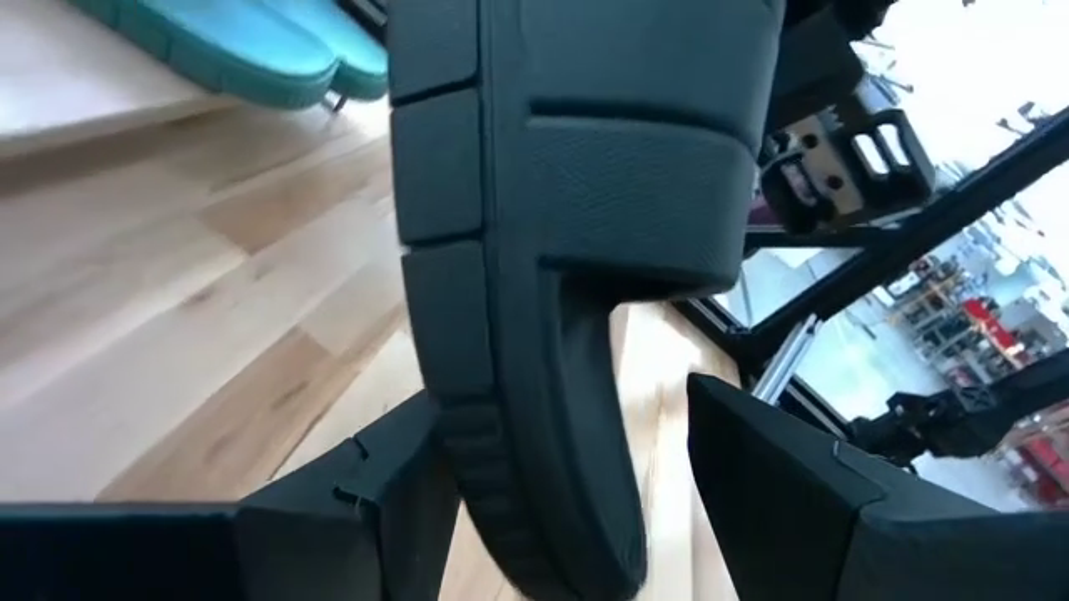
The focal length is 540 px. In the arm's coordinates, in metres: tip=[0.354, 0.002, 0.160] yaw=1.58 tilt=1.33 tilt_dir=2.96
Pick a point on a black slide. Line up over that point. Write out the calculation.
Black slide: pixel (580, 107)
Where the gripper would land: below the image
Gap right in the image ≈ -0.042 m
Gap up in the image ≈ -0.011 m, after correcting for the viewing angle (in raw pixels, the point is above the landing spot)
Image right, in the arm's axes = (cos(yaw), sin(yaw)) = (cos(1.58), sin(1.58)) = (-0.009, 1.000)
Image up, in the arm's axes = (-sin(yaw), cos(yaw)) = (-1.000, -0.009)
Move = gap right × image right + gap up × image up = -0.042 × (-0.009, 1.000) + (-0.011) × (-1.000, -0.009) = (0.011, -0.042) m
New position = tip + move = (0.354, 0.002) + (0.011, -0.042) = (0.365, -0.040) m
Distance to move = √(0.011² + (-0.042)²) = 0.043 m
Lined up before moving (within 0.02 m)? 0.043 ≥ 0.02, so no
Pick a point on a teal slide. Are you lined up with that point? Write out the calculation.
Teal slide: pixel (269, 50)
Where the gripper would land: below the image
Gap right in the image ≈ -0.135 m
Gap up in the image ≈ 0.254 m
Image right, in the arm's axes = (cos(yaw), sin(yaw)) = (cos(1.58), sin(1.58)) = (-0.009, 1.000)
Image up, in the arm's axes = (-sin(yaw), cos(yaw)) = (-1.000, -0.009)
Move = gap right × image right + gap up × image up = -0.135 × (-0.009, 1.000) + 0.254 × (-1.000, -0.009) = (-0.253, -0.137) m
New position = tip + move = (0.354, 0.002) + (-0.253, -0.137) = (0.101, -0.135) m
Distance to move = √((-0.253)² + (-0.137)²) = 0.288 m
Lined up (within 0.02 m)? 0.288 ≥ 0.02, so no
